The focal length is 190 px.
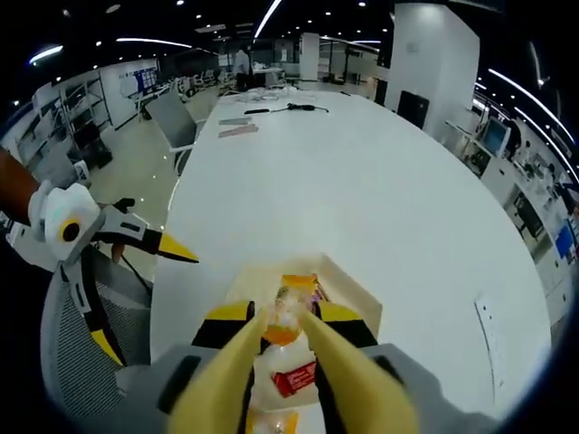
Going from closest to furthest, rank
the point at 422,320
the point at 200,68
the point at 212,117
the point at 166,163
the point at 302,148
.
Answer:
the point at 422,320
the point at 302,148
the point at 212,117
the point at 166,163
the point at 200,68

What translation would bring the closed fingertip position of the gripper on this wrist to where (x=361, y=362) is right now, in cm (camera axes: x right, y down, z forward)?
(1.4, -0.7, -8.0)

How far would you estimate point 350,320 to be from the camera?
82mm

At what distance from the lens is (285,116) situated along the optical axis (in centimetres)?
75.9

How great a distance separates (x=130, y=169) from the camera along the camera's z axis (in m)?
2.124

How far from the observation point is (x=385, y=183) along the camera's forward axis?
44.1 centimetres

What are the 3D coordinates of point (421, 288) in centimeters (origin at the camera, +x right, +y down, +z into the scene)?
(23.1, 11.9, 25.1)

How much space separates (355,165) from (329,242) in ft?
0.922

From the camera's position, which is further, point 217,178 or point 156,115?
point 156,115

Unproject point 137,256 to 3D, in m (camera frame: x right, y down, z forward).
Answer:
(-1.270, 0.316, 1.251)

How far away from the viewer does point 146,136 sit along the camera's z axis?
302.6 centimetres

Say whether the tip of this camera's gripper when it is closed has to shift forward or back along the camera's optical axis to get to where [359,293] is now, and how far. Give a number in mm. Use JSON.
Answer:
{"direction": "forward", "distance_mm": 102}

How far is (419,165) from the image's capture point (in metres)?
0.523

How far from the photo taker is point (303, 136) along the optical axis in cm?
60.8

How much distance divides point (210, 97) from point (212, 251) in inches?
223.23

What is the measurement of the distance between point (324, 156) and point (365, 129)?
0.356 meters

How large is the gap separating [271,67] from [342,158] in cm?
571.5

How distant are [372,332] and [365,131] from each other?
0.734 meters

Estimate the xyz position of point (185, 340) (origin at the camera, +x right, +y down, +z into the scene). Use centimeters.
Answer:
(-14.3, 17.1, 20.1)

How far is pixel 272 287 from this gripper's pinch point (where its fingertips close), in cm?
14.1

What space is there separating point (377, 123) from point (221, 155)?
0.755 meters

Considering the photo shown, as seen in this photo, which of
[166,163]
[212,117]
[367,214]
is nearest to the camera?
[367,214]

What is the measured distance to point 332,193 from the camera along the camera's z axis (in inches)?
16.00

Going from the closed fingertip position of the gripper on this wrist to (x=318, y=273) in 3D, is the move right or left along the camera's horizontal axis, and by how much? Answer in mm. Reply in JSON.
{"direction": "right", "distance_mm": 36}

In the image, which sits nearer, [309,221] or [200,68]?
[309,221]

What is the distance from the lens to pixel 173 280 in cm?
26.2
